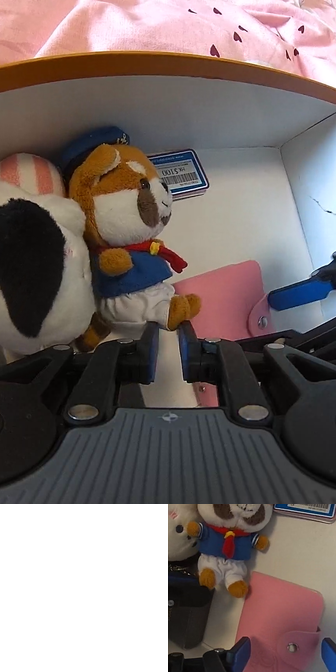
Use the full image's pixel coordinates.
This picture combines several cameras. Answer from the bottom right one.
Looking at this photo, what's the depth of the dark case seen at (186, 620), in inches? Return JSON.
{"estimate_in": 8.2}
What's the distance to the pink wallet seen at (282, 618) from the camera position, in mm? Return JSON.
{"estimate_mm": 180}
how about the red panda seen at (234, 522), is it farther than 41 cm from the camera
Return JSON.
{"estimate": false}
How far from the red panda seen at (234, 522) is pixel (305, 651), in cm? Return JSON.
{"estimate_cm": 12.9}
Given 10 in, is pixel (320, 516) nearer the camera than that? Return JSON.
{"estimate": true}
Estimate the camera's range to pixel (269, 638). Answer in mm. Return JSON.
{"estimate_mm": 185}
